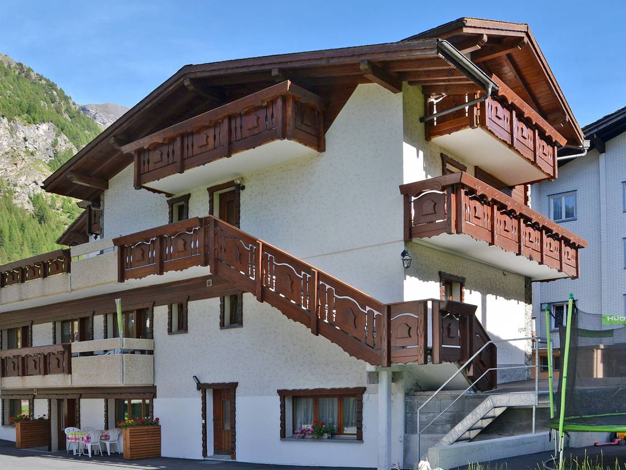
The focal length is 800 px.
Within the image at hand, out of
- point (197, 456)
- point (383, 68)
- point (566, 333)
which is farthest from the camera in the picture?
point (197, 456)

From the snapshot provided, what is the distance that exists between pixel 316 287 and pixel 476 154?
6.04 meters

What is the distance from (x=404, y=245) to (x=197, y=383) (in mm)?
6901

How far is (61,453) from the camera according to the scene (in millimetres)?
23269

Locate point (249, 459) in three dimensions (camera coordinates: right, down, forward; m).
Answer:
(-1.51, 5.28, 18.90)

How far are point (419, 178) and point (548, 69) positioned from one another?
553cm

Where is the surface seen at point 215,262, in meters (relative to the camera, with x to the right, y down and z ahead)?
(-2.22, 0.62, 18.11)

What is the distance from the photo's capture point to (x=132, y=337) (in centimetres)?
2304

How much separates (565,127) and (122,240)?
12922 millimetres

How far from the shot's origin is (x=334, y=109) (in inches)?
729

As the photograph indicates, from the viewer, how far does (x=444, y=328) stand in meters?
15.3

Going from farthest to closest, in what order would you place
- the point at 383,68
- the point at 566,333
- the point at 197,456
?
the point at 197,456 → the point at 383,68 → the point at 566,333

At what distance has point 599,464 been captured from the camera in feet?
42.6

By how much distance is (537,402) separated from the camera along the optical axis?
1505cm

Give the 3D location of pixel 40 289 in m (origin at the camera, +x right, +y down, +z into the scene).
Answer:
(-8.49, 1.70, 24.83)

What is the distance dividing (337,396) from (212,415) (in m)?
4.33

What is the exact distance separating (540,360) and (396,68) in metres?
15.5

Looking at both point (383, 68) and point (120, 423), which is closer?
point (383, 68)

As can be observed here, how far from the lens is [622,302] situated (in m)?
32.6

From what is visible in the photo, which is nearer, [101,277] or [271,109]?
[271,109]

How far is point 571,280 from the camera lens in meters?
34.0

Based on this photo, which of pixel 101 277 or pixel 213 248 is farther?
pixel 101 277

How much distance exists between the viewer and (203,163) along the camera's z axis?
63.6ft
